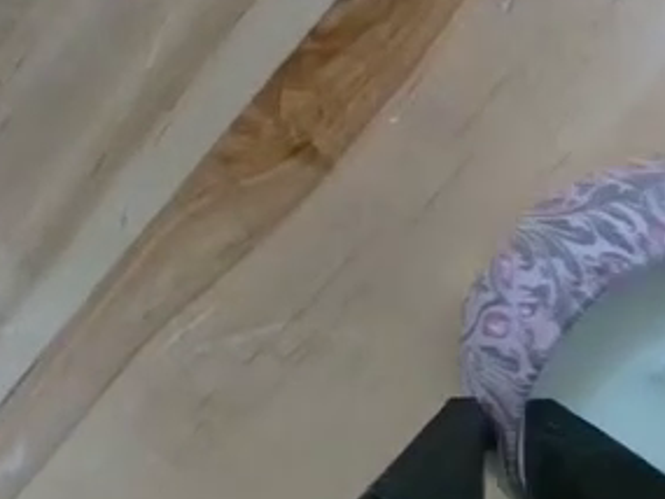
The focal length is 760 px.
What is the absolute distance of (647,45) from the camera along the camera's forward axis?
4.48 inches

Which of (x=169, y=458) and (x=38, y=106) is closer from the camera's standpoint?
(x=38, y=106)

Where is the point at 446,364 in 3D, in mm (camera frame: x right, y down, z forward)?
(21, 21, 135)

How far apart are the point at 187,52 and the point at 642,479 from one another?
81 mm

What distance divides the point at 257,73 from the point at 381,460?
0.075 meters

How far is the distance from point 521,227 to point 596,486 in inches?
2.20

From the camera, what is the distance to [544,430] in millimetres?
87

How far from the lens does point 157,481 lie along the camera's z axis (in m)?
0.140

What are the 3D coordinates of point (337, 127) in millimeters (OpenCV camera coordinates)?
(1, -18, 116)

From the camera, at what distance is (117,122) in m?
0.113

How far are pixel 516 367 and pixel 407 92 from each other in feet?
0.146

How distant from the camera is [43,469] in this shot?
137 mm

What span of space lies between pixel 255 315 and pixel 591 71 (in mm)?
66

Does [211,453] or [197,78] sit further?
[211,453]

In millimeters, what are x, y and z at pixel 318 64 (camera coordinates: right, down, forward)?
(-2, -26, 112)

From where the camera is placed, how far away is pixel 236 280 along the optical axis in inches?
4.91

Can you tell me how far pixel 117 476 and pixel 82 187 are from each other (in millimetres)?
54

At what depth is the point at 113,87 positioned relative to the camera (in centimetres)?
11.1

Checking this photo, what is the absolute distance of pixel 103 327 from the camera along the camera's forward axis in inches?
4.97

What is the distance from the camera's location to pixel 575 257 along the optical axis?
9.7cm
